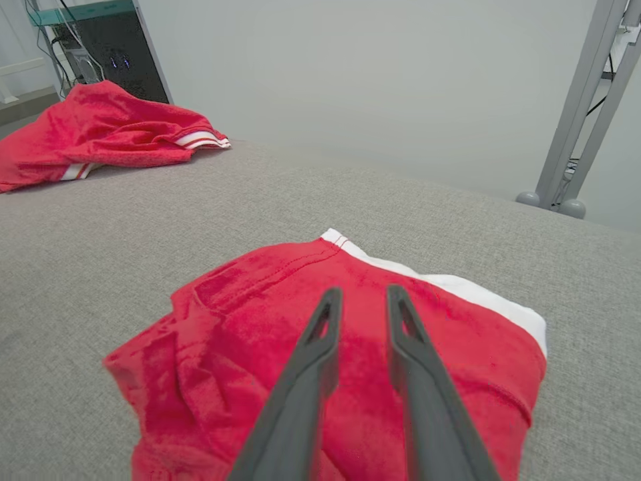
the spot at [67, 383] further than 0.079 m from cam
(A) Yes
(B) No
(A)

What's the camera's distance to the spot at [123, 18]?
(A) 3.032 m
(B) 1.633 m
(B)

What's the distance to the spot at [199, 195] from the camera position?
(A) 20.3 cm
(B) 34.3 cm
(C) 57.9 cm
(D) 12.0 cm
(B)

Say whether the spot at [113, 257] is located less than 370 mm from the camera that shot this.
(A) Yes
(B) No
(A)

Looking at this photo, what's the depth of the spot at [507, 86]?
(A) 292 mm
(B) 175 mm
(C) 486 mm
(C)

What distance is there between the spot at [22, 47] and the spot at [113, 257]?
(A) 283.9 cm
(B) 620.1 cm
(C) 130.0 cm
(A)

